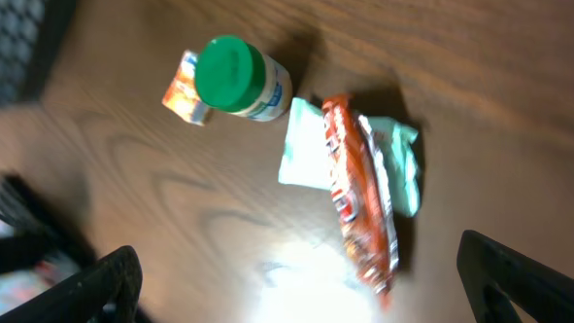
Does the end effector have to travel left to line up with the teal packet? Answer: No.
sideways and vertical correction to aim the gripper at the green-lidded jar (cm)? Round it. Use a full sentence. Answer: Pointing the fingers straight at the green-lidded jar calls for a shift of 4 centimetres to the left and 2 centimetres up.
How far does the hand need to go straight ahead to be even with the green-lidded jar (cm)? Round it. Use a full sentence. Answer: The along-axis distance from the fingertips to the green-lidded jar works out to 19 centimetres.
